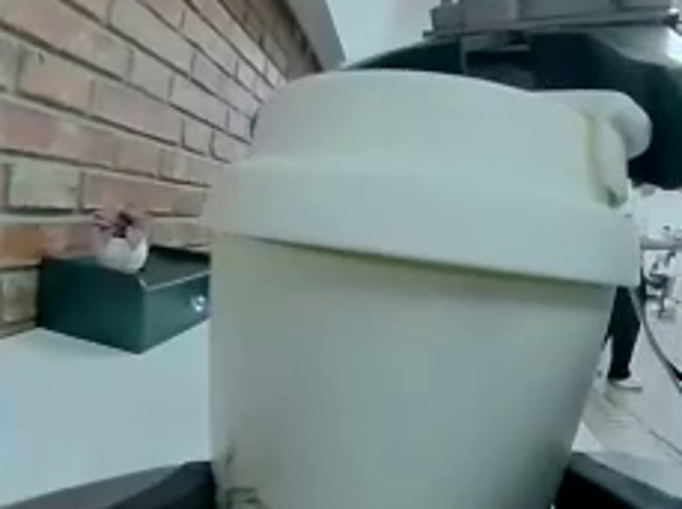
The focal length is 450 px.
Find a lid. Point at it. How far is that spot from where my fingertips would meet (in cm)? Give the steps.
Where the fingertips would meet: pixel (415, 454), depth ≈ 11.0 cm
Lid: pixel (370, 162), depth ≈ 5.5 cm
Forward = object depth − fingertip depth = 5.5 − 11.0 = -5.5 cm
Right of the fingertips ≈ -1.0 cm
Down from the fingertips ≈ -6.4 cm
Straight-line distance = √(forward² + right² + down²) = √((-5.5)² + (-1.0)² + (-6.4)²) = 8.5 cm
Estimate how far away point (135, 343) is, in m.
0.420
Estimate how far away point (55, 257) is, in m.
0.447
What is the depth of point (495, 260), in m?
0.053
